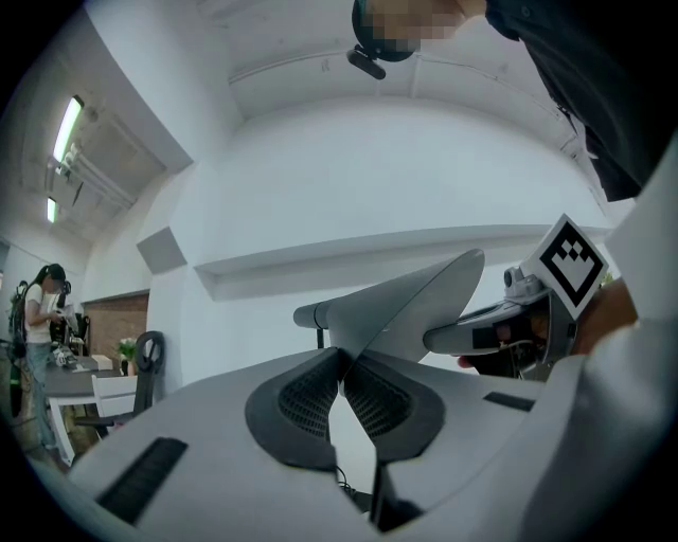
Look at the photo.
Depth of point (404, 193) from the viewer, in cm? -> around 63.8cm
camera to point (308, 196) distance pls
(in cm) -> around 67.0cm
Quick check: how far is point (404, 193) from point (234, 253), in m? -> around 0.782m
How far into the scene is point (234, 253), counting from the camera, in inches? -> around 24.0in
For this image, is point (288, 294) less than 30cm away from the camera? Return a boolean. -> false
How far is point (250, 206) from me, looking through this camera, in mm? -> around 687mm
